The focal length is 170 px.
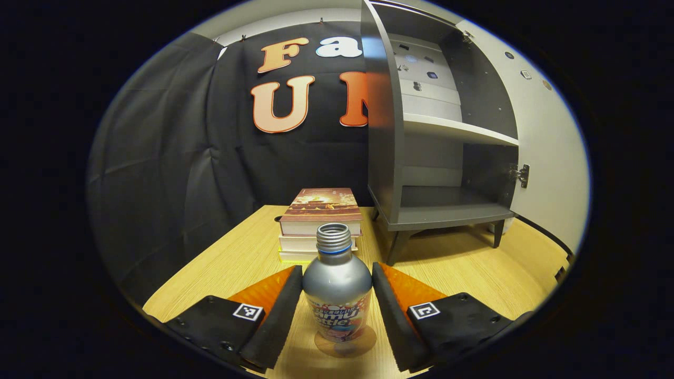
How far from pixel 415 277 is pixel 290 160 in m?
0.72

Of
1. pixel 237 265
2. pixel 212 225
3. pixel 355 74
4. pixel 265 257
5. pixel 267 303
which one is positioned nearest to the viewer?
pixel 267 303

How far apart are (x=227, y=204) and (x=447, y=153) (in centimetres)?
109.3

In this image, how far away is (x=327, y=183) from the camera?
776mm

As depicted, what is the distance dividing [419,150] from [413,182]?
128 millimetres

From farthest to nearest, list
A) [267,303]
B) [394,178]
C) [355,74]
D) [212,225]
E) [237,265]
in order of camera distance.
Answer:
[212,225]
[355,74]
[237,265]
[394,178]
[267,303]

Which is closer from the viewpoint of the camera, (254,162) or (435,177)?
(435,177)

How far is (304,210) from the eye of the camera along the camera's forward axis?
0.41 meters

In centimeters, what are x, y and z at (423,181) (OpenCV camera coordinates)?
(30.5, -3.6, 53.1)

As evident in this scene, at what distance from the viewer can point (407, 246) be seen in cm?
42.4

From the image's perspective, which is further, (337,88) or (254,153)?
(254,153)

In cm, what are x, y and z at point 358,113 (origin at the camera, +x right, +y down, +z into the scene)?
(10.0, -38.3, 65.7)

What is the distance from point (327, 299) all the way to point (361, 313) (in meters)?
0.05

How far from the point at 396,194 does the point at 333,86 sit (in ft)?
2.22

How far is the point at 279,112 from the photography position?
71.0cm

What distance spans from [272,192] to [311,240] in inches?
21.61

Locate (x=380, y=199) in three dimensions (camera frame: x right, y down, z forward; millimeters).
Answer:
(109, 23, 395)

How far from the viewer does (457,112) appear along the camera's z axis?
0.46m

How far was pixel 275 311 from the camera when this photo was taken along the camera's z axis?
7.0 cm

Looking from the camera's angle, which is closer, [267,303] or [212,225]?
[267,303]

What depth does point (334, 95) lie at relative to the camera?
65.8cm

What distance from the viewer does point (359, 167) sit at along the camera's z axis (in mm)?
733

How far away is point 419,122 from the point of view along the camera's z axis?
9.78 inches
